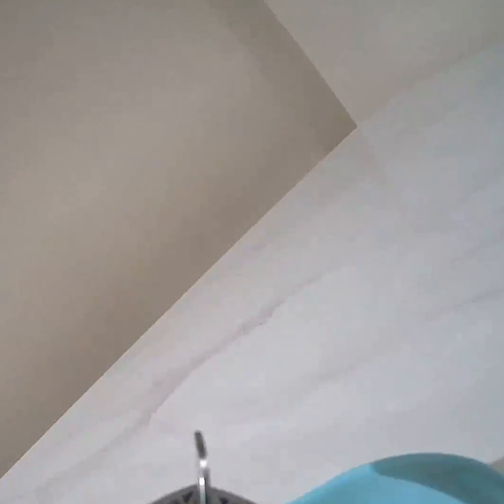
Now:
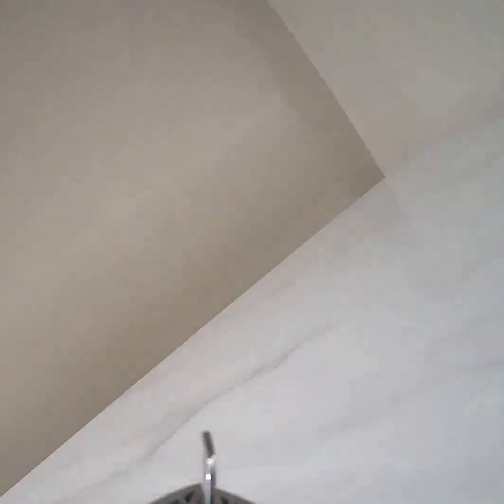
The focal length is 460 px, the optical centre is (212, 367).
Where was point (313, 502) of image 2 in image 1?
[310, 447]
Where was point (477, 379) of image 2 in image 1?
[463, 313]
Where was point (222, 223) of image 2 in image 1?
[197, 185]
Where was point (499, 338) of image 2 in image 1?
[481, 272]
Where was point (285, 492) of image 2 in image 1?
[281, 441]
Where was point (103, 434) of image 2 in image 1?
[96, 407]
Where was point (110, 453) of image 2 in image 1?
[105, 423]
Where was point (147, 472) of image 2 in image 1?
[143, 437]
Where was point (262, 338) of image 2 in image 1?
[246, 296]
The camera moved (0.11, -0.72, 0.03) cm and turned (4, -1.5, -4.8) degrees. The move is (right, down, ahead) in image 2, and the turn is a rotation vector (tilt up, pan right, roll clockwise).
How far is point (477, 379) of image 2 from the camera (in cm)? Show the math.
Match in image 1: (463, 313)
Lens distortion: too large to triangulate
Depth ≈ 23.7 cm
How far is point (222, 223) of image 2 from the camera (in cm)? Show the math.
Match in image 1: (197, 185)
Lens distortion: small
With the camera's turn undone = (197, 185) rotated by (-4, 1.5, 4.8) degrees = (223, 221)
Disparity in y = 221 − 223 = -2 px, too small to triangulate
Depth ≈ 92.2 cm
